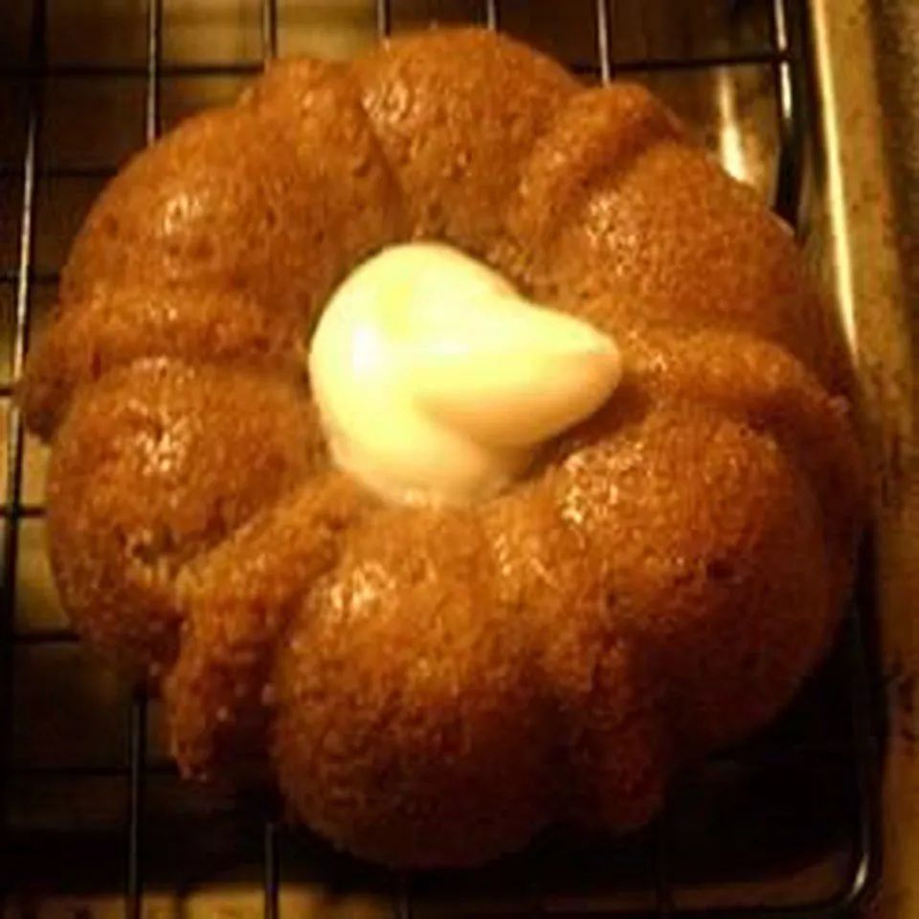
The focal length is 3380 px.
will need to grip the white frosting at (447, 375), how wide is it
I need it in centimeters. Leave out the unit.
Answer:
3.7
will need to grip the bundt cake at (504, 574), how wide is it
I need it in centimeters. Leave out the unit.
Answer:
10.4
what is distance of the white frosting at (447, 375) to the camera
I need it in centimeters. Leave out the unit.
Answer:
41.0
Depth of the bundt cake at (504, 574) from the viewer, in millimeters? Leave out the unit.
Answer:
406
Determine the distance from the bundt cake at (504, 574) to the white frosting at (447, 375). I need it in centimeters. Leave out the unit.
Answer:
2.5
